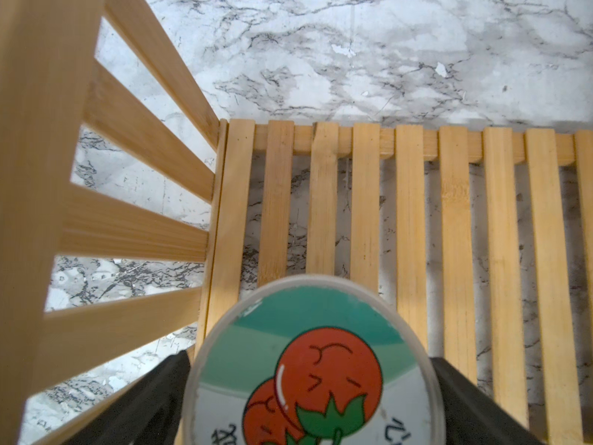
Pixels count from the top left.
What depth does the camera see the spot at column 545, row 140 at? 0.175 m
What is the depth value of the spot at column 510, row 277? 0.162 m
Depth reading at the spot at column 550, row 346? 0.154 m
